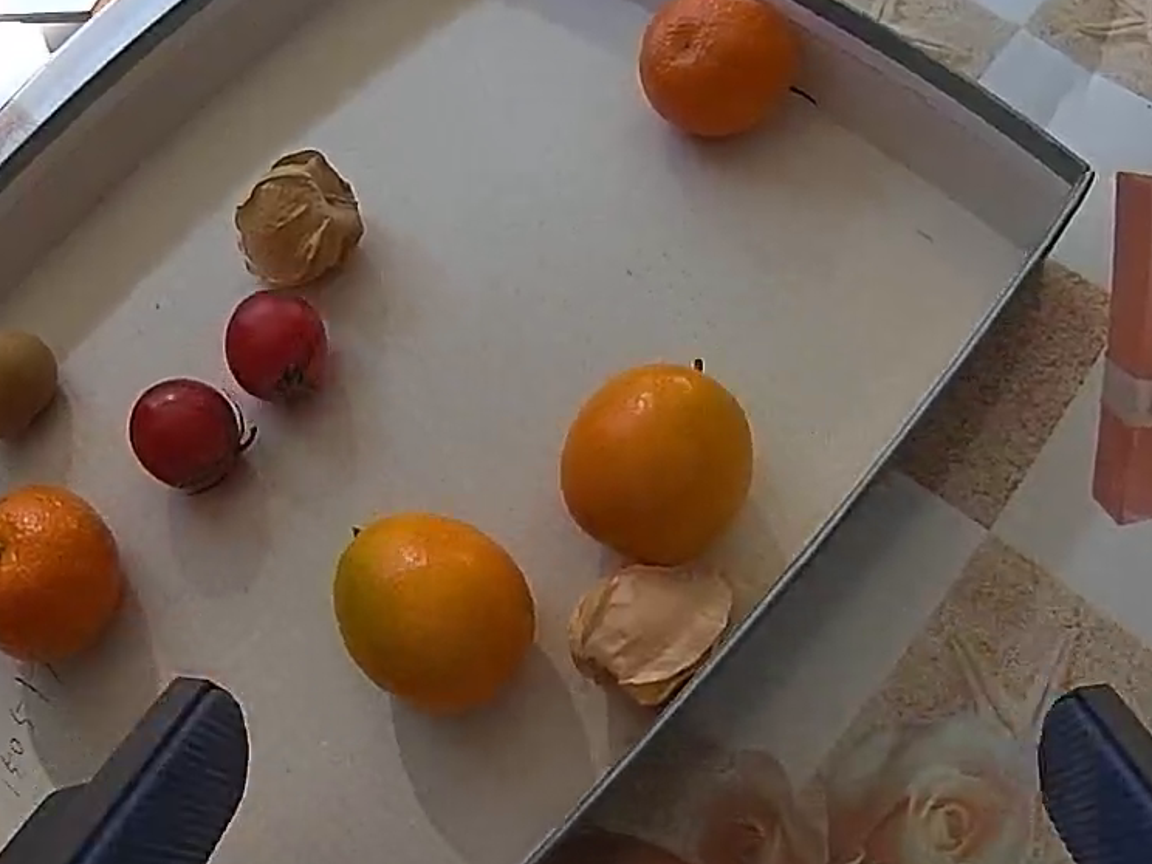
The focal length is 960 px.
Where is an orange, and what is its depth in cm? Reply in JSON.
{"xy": [657, 462], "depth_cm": 16.2}
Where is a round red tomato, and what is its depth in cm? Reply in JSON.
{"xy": [279, 336], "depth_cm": 18.9}
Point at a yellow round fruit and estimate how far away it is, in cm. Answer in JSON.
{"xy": [434, 609], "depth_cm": 15.5}
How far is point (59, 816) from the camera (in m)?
0.074
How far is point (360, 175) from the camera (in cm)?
22.6
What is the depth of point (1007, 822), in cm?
16.2
